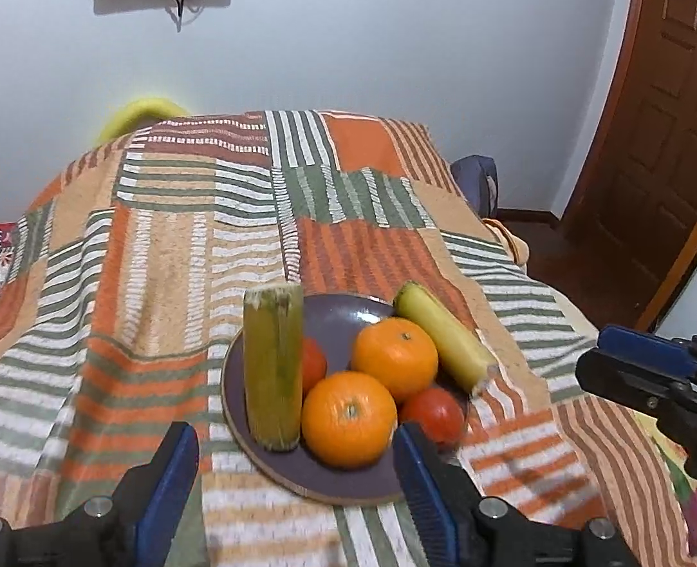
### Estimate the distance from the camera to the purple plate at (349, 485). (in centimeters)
roughly 23.9 centimeters

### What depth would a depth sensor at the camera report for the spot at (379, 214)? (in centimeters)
roughly 52.1 centimeters

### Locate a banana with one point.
(445, 335)

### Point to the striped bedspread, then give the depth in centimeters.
(167, 272), 36.9 centimeters

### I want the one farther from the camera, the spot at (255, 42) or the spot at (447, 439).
the spot at (255, 42)

